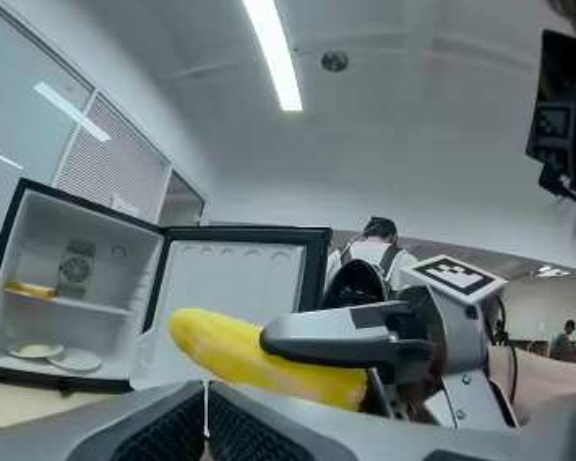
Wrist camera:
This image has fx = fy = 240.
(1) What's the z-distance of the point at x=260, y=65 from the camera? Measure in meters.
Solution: 2.432 meters.
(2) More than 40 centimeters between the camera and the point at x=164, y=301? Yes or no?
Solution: Yes.
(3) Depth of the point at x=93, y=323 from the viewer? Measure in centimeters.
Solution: 54.2 centimeters.
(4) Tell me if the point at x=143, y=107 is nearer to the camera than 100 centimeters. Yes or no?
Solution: No.
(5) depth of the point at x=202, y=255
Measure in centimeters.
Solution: 52.5 centimeters.
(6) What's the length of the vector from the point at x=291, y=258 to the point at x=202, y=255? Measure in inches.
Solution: 8.3 inches.
